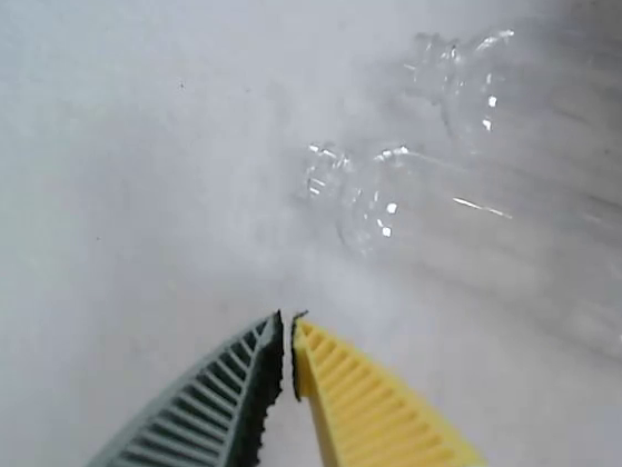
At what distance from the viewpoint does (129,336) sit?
0.18 metres

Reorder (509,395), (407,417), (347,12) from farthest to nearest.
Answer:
(347,12) → (509,395) → (407,417)

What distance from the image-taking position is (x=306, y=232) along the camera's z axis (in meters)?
0.17

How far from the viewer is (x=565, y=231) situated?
15.0 centimetres

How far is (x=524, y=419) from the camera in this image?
0.14 m

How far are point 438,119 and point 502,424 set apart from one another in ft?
0.32

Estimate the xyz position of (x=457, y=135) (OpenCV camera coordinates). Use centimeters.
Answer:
(4.9, -3.3, 16.8)

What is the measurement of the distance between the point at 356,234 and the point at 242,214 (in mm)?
43

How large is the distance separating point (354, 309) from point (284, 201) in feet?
0.15

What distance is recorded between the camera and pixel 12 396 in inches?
7.12

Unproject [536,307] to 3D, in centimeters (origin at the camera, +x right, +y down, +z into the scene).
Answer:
(6.6, 2.2, 14.5)

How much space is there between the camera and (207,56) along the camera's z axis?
0.21 m

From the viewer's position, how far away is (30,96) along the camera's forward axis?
22.5 centimetres

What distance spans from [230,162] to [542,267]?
0.11 metres

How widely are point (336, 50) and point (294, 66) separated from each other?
0.02 m

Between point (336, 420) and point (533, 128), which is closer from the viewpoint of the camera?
point (336, 420)

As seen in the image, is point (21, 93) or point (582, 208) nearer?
point (582, 208)

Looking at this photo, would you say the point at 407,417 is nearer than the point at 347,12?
Yes

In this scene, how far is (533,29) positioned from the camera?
174 millimetres

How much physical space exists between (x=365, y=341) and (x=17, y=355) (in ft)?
0.42

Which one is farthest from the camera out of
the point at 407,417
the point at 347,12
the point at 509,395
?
the point at 347,12

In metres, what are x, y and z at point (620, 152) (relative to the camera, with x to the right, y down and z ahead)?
(0.095, -0.025, 0.153)

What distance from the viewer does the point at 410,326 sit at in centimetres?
15.2
